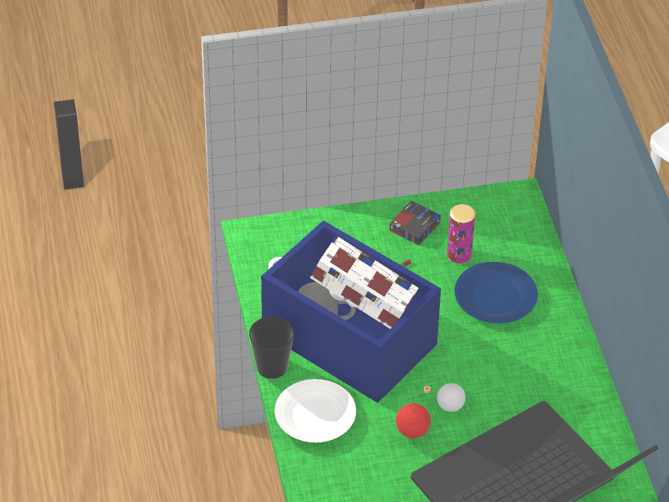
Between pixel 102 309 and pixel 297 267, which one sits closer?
pixel 297 267

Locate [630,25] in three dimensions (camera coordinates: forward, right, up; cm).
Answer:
(648.5, 87.3, 66.6)

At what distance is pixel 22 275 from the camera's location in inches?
227.05

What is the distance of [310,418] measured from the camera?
4.356 meters

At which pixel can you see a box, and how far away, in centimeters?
(415,222), 469.9 centimeters

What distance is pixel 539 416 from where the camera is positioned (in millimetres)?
4357

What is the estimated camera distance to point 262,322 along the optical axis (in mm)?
4407

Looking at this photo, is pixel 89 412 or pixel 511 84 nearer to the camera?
pixel 511 84

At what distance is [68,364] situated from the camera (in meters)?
5.560

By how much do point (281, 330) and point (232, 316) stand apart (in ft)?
2.363

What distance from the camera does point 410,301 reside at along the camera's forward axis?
4.447 m

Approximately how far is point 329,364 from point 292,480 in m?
0.283

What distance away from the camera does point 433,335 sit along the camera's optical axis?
446.2 cm

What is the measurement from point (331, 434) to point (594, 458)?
51.5 centimetres

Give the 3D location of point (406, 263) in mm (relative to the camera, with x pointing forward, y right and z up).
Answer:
(4642, 153, -27)

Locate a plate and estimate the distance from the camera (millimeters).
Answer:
[496,292], 4594 millimeters

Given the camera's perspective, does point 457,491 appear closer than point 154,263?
Yes

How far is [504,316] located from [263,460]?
3.422ft

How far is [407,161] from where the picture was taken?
191.92 inches
